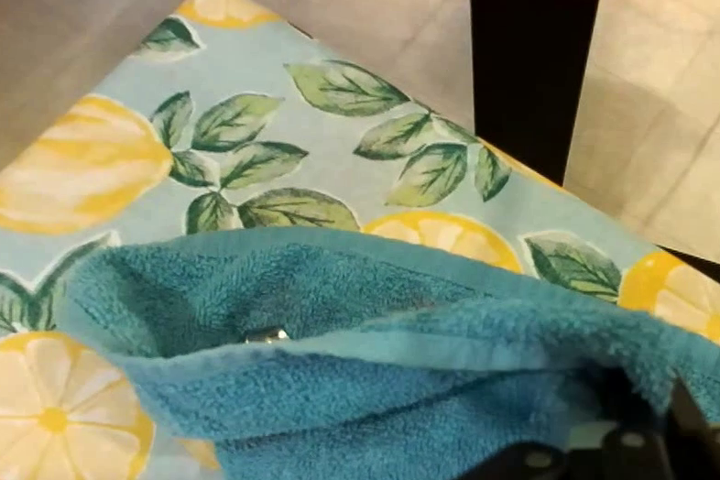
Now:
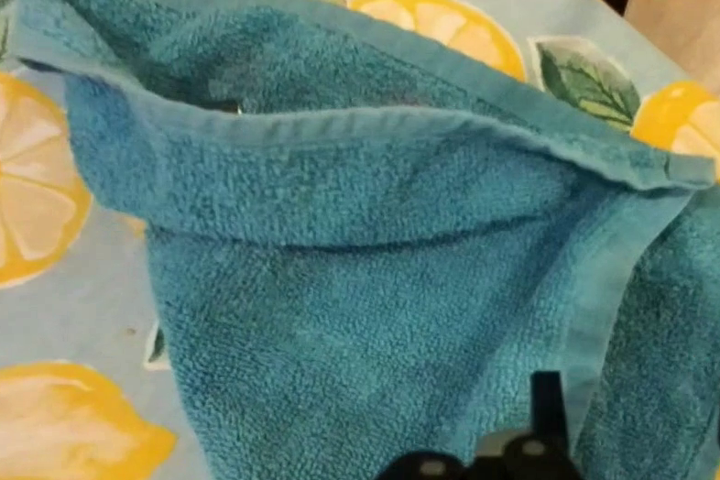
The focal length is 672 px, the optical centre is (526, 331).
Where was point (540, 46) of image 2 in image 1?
[528, 241]
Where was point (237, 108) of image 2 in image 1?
[280, 332]
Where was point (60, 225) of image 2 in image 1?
[127, 461]
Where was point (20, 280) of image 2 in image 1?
out of view
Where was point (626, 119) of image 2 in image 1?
[611, 291]
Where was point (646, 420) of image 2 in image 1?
out of view
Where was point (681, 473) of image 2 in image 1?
out of view
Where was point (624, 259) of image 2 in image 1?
hidden
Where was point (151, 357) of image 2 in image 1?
out of view
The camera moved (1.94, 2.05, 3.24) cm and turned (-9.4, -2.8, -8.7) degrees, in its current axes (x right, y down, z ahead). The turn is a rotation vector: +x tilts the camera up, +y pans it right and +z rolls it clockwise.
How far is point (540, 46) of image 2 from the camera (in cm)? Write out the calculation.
In image 1: (528, 241)
Lens distortion: small
Corrected for the turn = (528, 241) rotated by (9.4, 2.8, 8.7) degrees = (584, 129)
Disparity in y = 129 − 46 = 83 px
Pixels from centre = 129 − 331 = -202 px
Depth = (focal length × move down − pixels from centre × move ahead) / disparity = (672 × 2.05 − (-202) × 3.24) / 83 = (1377.6 − (-654.48)) / 83 = 2032.08 / 83 = 24.5 cm
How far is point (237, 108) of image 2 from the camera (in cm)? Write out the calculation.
In image 1: (280, 332)
Lens distortion: small
Corrected for the turn = (280, 332) rotated by (9.4, 2.8, 8.7) degrees = (324, 187)
Disparity in x = 324 − 237 = 87 px
Pixels from centre = 324 − 526 = -202 px
Depth = (focal length × move right − pixels from centre × move ahead) / disparity = (672 × 1.94 − (-202) × 3.24) / 87 = (1303.68 − (-654.48)) / 87 = 1958.16 / 87 = 22.5 cm
